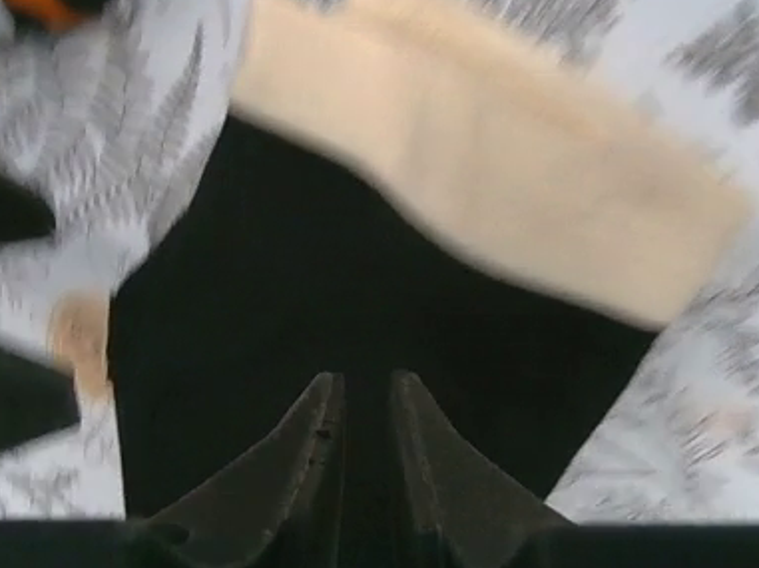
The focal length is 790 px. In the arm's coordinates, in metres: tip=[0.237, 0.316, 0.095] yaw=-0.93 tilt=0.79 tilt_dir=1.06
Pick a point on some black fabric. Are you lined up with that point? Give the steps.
Black fabric: pixel (289, 276)
Going straight down, the gripper lands at: (471, 318)
Error right in the image ≈ -0.058 m
Error up in the image ≈ 0.009 m
Image right, in the arm's axes = (cos(yaw), sin(yaw)) = (cos(-0.93), sin(-0.93)) = (0.598, -0.802)
Image up, in the arm's axes = (-sin(yaw), cos(yaw)) = (0.802, 0.598)
Move = error right × image right + error up × image up = -0.058 × (0.598, -0.802) + 0.009 × (0.802, 0.598) = (-0.027, 0.052) m
New position = tip + move = (0.237, 0.316) + (-0.027, 0.052) = (0.210, 0.368) m
Length of the move = √((-0.027)² + 0.052²) = 0.059 m
Lined up (within 0.02 m)? 0.059 ≥ 0.02, so no
